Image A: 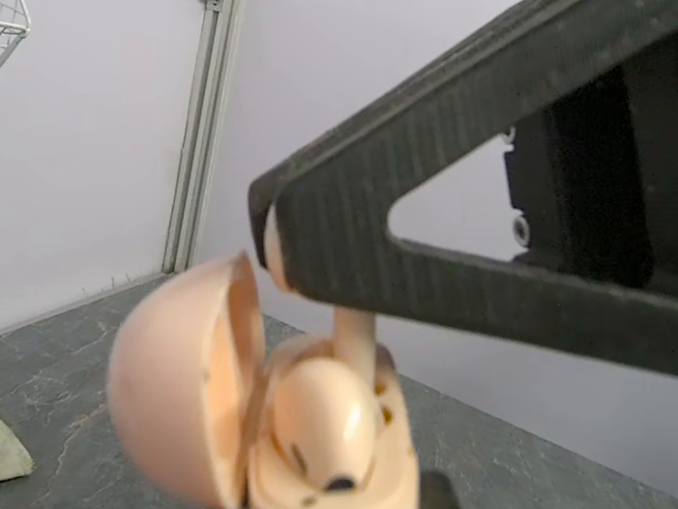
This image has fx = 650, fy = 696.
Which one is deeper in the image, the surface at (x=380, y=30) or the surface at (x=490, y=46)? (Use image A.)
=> The surface at (x=380, y=30).
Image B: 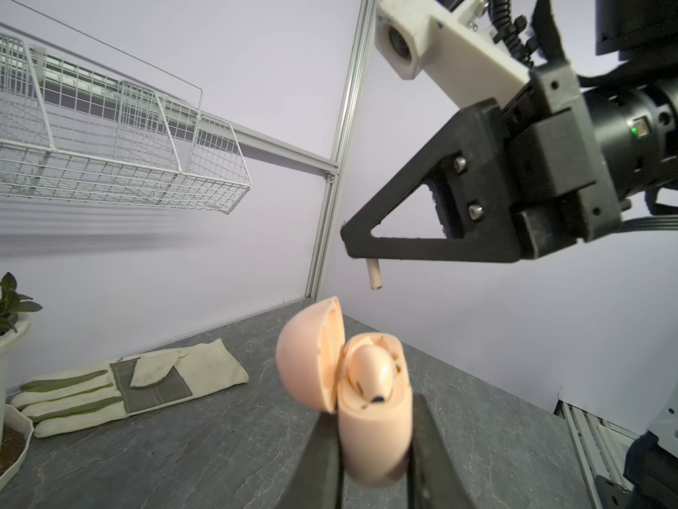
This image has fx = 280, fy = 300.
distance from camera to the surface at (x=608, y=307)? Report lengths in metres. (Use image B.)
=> 0.572 m.
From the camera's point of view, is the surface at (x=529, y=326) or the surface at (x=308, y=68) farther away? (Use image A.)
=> The surface at (x=308, y=68).
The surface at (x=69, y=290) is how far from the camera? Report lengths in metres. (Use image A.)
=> 0.781 m.
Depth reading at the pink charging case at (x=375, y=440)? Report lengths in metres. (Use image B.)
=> 0.069 m.
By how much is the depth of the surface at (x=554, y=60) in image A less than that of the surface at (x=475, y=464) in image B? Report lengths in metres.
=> 0.332 m.
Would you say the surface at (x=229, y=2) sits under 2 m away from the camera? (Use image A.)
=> Yes.
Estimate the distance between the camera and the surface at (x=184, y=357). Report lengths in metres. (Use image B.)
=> 0.523 m.
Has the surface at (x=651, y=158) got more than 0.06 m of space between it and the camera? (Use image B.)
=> Yes.
